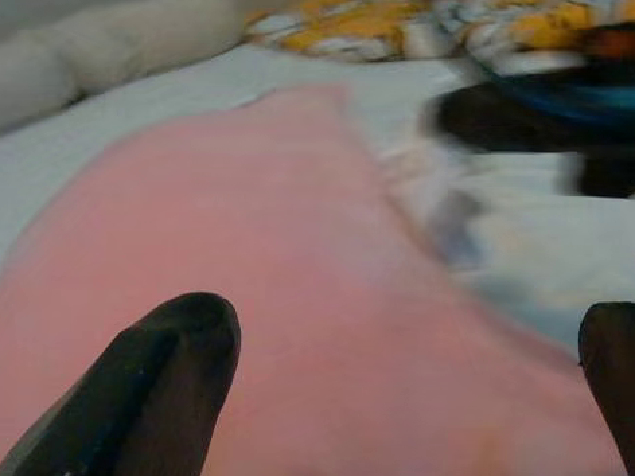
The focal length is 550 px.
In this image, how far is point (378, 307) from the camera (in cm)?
17.8

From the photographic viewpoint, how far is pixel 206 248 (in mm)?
209

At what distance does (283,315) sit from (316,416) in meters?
0.04

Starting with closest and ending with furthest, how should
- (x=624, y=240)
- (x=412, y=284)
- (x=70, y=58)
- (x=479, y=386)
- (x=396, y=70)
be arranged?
(x=479, y=386) → (x=412, y=284) → (x=624, y=240) → (x=396, y=70) → (x=70, y=58)

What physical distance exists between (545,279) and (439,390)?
0.706ft

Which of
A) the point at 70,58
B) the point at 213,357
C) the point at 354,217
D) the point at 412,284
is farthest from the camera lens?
the point at 70,58

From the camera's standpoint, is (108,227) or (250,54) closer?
(108,227)

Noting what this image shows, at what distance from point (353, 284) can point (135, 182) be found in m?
0.12

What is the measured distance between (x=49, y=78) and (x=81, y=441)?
1058 mm

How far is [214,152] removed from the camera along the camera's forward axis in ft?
0.92

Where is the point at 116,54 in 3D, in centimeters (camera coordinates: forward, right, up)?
(104.5, -35.9, 32.9)

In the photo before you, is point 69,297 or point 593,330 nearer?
point 593,330

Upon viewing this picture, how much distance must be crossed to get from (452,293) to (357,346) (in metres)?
0.04

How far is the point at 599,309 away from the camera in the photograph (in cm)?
9.4

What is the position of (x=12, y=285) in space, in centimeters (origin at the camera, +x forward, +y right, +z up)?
(22.7, -11.9, -1.9)

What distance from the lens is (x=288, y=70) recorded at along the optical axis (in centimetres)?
91.9

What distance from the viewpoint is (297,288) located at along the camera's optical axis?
187mm

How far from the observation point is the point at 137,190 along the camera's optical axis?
9.94 inches

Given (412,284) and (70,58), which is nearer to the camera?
(412,284)

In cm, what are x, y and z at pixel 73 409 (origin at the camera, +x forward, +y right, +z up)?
(6.7, -2.9, -2.0)

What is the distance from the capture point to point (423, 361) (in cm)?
16.4

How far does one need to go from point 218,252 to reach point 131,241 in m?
0.04

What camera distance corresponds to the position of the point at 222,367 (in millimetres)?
97
